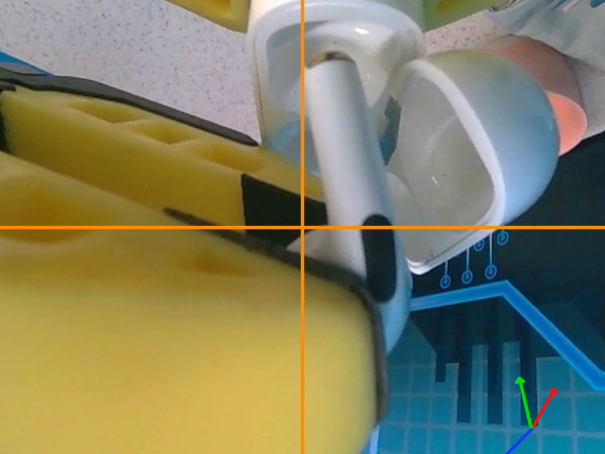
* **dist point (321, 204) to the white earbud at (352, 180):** 1.7 cm.
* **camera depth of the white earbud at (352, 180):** 4.9 cm.
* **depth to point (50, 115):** 7.6 cm.
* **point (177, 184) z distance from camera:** 7.2 cm.
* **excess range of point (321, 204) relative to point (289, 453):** 2.2 cm.
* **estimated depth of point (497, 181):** 5.2 cm.
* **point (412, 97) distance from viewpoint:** 6.2 cm.
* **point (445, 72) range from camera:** 5.2 cm.
